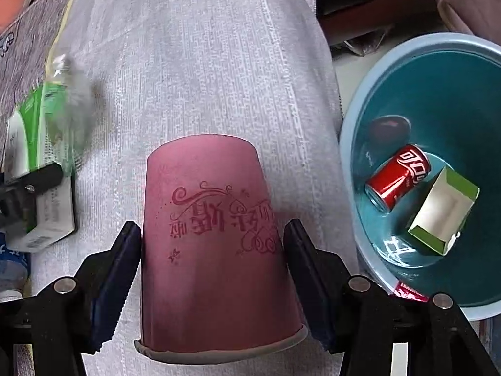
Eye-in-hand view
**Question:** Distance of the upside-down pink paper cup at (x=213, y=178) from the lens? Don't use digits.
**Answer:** one hundred six millimetres

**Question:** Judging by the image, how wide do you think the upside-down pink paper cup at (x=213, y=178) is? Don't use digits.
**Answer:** fifty-one millimetres

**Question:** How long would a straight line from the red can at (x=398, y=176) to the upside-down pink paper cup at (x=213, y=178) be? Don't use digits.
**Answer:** three hundred forty-nine millimetres

